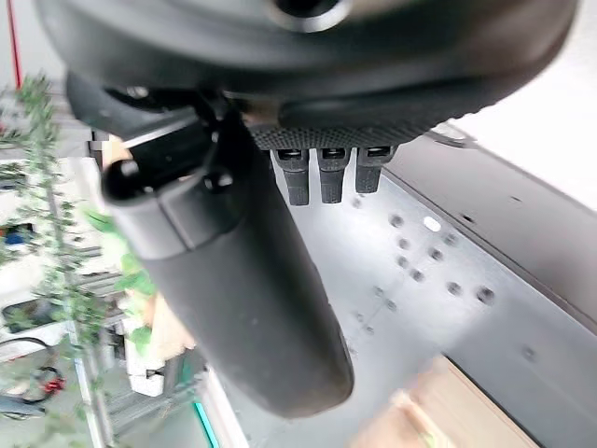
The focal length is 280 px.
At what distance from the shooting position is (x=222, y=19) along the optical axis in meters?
0.045

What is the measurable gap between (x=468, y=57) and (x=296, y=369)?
0.261 feet

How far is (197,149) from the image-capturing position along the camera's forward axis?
0.056m

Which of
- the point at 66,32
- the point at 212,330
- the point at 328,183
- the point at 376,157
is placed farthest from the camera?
the point at 328,183

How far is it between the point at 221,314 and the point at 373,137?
6.0cm

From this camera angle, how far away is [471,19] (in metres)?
0.046

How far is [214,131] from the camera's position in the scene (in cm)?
5.5

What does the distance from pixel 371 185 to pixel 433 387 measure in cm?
20.0

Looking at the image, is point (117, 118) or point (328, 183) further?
point (328, 183)

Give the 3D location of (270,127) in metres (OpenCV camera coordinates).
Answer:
(-0.006, -0.026, 0.068)

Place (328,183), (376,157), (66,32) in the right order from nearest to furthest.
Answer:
1. (66,32)
2. (376,157)
3. (328,183)

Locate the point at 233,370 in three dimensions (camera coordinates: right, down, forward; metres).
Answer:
(-0.016, 0.035, 0.074)

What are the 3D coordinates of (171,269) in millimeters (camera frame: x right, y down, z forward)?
(-26, 7, 60)

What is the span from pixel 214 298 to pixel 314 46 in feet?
0.175

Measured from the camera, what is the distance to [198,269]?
0.195ft

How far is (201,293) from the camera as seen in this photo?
2.45 inches

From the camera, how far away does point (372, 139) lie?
7.8 centimetres

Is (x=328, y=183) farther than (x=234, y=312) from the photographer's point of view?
Yes

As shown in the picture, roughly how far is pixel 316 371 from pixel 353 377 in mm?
24

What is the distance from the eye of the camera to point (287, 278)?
2.71 inches

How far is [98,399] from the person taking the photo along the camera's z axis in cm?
82.9

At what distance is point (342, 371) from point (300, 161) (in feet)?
0.299
